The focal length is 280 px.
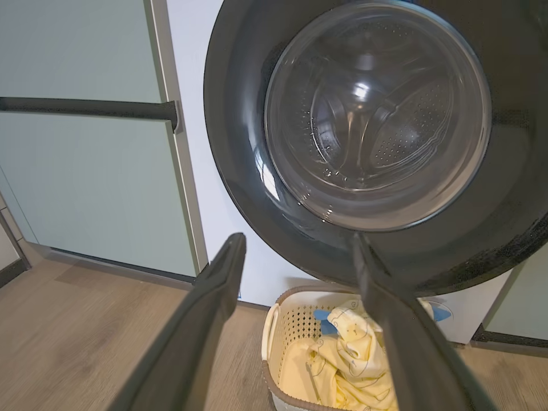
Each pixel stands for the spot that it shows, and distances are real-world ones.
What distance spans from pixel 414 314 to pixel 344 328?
480 millimetres

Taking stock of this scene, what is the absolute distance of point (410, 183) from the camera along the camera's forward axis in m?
0.42

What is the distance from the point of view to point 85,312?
2.514 ft

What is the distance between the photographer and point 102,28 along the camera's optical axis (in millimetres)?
453

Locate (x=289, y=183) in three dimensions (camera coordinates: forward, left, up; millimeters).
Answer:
(480, -27, 37)

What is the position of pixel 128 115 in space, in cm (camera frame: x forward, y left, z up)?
(53.6, 27.1, 16.8)

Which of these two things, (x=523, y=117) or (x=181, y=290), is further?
(x=181, y=290)

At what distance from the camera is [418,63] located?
1.137ft

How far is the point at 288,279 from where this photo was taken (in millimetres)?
621

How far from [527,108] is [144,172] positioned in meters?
0.63

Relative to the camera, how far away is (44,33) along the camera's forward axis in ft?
1.61

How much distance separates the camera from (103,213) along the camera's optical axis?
2.267ft

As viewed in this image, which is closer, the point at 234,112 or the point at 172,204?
the point at 234,112

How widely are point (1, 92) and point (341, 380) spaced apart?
0.88 meters

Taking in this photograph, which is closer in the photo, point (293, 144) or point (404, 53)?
point (404, 53)

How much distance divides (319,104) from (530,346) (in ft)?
2.24

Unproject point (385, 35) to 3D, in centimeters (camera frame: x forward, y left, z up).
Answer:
(34.0, -14.3, 22.0)

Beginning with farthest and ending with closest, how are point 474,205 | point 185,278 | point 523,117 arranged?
point 185,278, point 474,205, point 523,117

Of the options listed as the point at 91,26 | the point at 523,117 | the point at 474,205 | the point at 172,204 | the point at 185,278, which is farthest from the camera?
the point at 185,278

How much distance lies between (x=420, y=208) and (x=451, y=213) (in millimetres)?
43

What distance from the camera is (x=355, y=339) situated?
1.569ft

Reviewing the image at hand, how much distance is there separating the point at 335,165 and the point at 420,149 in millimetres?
133

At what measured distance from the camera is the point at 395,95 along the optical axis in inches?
14.94
